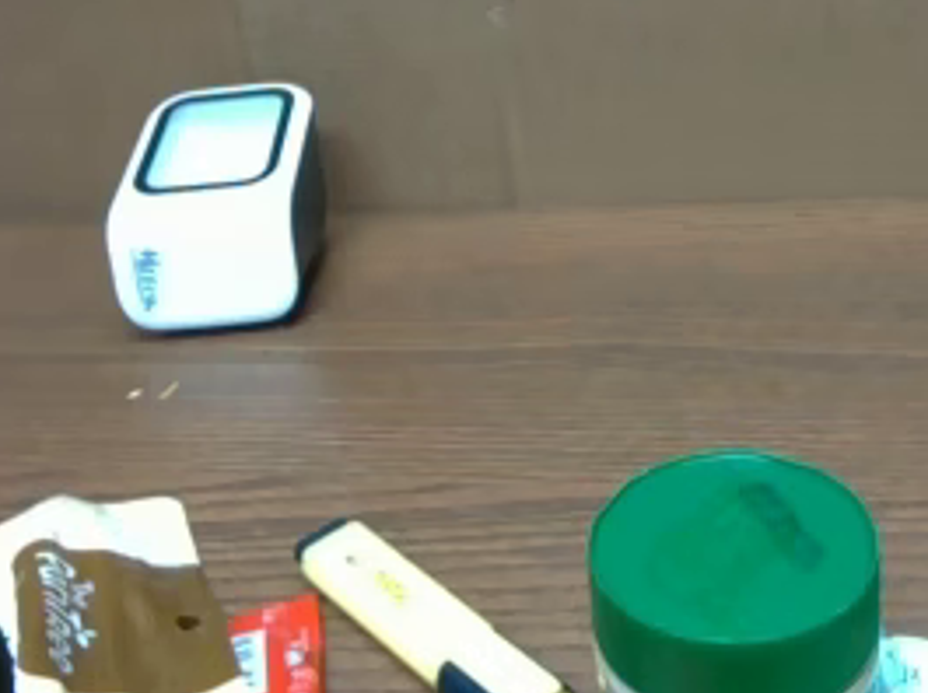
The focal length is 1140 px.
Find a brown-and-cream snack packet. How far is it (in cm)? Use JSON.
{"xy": [85, 579], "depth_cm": 35.3}
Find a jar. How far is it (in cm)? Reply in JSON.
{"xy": [737, 544], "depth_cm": 25.2}
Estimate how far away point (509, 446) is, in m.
0.442
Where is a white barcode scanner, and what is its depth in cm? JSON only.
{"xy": [215, 208], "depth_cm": 53.3}
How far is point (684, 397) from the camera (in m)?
0.460
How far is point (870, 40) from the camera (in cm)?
57.8
